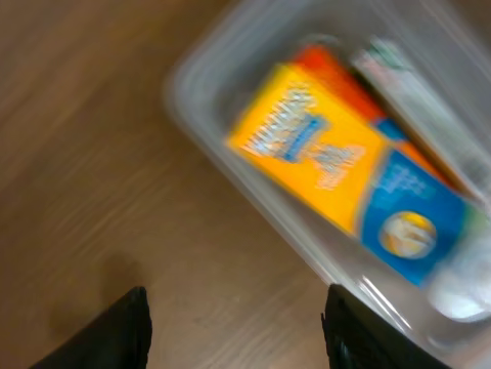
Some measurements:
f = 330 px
| in-plane offset from the tool axis to the container at (265, 29) | 20 mm right, 68 mm up |
| forward gap from the gripper tips along the tool axis to the container at (265, 29) | 218 mm |
